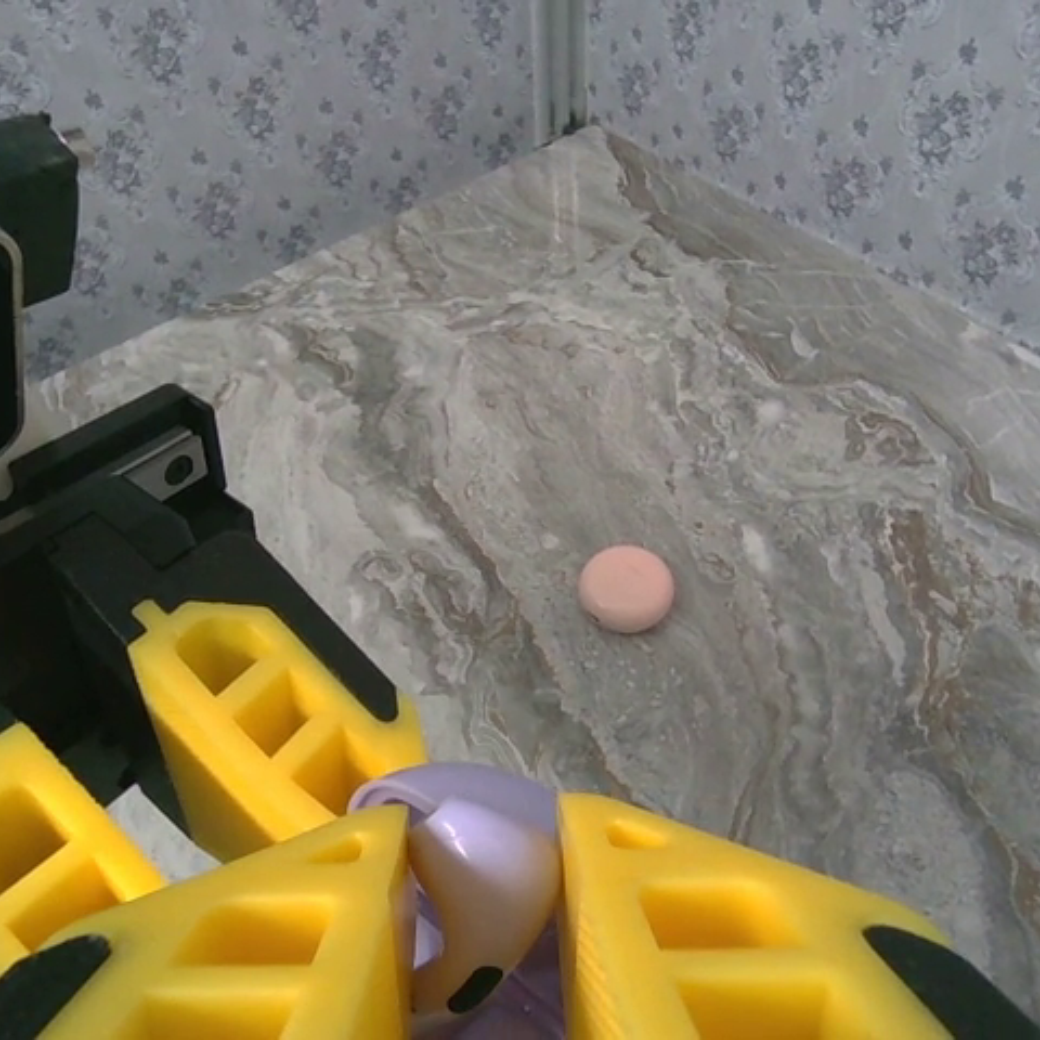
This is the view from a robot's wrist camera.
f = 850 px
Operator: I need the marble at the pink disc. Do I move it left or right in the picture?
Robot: left
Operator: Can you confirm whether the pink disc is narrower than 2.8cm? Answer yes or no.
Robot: no
